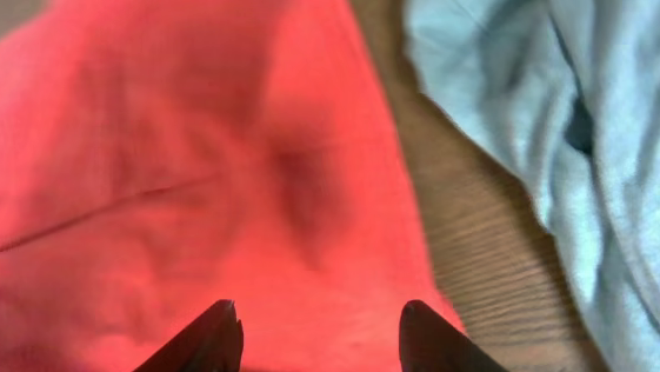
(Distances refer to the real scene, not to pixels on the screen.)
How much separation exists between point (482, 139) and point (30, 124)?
297mm

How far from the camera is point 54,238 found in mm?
249

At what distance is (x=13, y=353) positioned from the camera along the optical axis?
257mm

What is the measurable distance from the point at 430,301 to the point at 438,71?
0.323ft

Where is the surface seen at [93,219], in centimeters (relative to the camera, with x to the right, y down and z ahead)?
(-15.1, 2.1, 23.8)

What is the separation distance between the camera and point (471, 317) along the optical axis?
0.164m

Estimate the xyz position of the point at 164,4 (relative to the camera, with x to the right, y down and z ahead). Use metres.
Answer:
(-0.102, -0.112, 0.228)

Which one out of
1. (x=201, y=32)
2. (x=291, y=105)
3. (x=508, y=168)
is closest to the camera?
(x=508, y=168)

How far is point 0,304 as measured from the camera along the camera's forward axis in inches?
10.37

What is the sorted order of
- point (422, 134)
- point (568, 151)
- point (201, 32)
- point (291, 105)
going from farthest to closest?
point (201, 32)
point (291, 105)
point (422, 134)
point (568, 151)

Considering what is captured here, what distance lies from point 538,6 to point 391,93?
2.63 inches

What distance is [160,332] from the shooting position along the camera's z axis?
217 mm

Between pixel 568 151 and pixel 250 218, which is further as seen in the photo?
pixel 250 218

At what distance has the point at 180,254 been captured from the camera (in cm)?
21.5

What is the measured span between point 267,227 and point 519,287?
11.8 cm

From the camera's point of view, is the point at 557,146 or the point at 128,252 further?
the point at 128,252

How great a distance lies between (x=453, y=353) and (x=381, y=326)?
0.116 meters

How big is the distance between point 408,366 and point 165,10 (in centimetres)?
23.6

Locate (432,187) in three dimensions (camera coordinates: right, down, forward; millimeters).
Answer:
(46, 1, 172)

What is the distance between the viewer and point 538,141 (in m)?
0.128

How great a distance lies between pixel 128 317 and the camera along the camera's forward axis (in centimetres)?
22.5

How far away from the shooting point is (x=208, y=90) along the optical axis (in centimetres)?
21.4

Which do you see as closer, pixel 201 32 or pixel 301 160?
pixel 301 160
